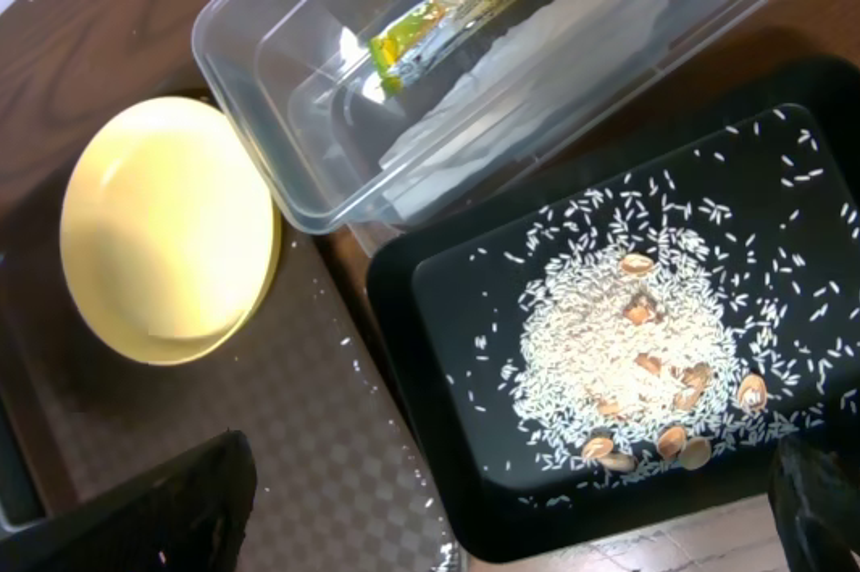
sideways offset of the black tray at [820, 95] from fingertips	159mm to the right.
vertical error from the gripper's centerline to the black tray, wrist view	50mm up.
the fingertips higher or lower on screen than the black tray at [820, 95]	Lower.
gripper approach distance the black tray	211mm.
